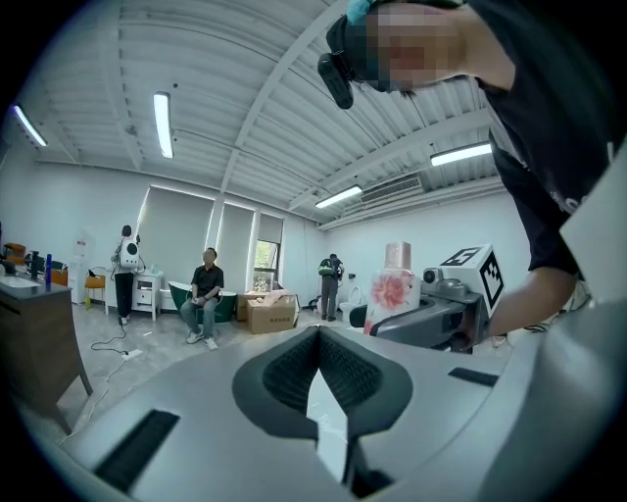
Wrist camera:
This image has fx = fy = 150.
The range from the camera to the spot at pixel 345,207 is 4.27 meters.
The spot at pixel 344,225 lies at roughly 4.75 meters from the camera.
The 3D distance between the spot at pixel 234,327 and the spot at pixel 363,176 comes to 3.99 meters.
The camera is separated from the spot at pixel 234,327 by 2.44 meters.
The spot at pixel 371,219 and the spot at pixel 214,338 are 4.46 meters apart.
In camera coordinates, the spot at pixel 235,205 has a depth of 3.61 meters.
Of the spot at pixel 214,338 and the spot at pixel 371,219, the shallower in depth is the spot at pixel 214,338.
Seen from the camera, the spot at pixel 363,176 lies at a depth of 2.84 meters.
